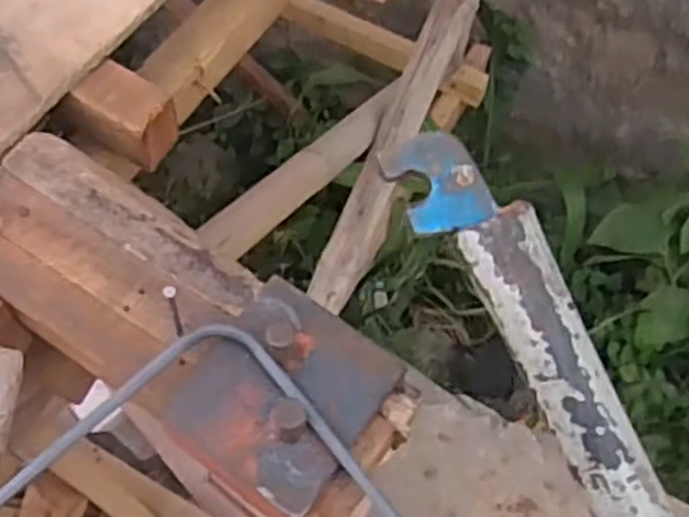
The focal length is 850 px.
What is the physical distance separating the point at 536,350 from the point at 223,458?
0.171 metres

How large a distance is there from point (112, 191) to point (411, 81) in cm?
75.1

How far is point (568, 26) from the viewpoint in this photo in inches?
62.42

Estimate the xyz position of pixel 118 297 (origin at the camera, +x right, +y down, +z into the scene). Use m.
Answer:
(-0.126, 0.022, 0.463)

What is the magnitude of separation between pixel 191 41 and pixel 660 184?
1366 millimetres

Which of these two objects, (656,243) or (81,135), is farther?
(656,243)

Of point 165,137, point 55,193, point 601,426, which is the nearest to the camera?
point 601,426

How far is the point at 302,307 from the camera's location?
0.459 metres

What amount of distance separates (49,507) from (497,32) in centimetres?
117.7

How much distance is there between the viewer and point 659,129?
1.680 metres

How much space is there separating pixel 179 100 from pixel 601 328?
1.407 m

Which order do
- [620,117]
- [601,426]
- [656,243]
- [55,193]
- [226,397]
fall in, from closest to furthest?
[601,426] → [226,397] → [55,193] → [656,243] → [620,117]

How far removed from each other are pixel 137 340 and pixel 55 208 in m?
0.097

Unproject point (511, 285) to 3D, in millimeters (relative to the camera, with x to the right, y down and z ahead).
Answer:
(67, 11, 349)

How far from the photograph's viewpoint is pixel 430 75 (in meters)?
1.169

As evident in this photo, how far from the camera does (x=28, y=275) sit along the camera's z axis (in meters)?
0.471

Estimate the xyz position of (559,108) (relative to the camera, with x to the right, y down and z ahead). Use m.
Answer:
(0.431, -0.305, 1.746)

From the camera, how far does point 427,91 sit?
1.159 meters

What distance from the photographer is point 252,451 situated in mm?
424

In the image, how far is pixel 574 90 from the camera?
1701 mm

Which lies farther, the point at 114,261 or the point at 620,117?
the point at 620,117

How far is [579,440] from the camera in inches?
13.56
